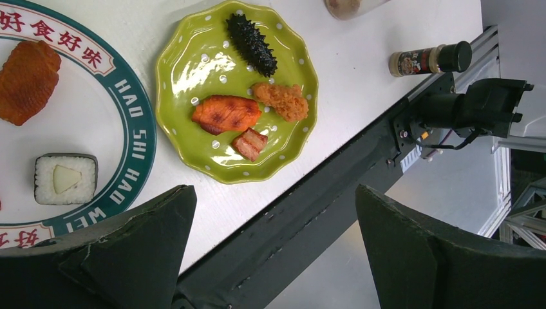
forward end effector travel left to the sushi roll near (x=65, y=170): 54 millimeters
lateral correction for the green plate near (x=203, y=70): Left 76 millimeters
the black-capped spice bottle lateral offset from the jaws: Right 233 millimeters
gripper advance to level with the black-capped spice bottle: 267 millimeters
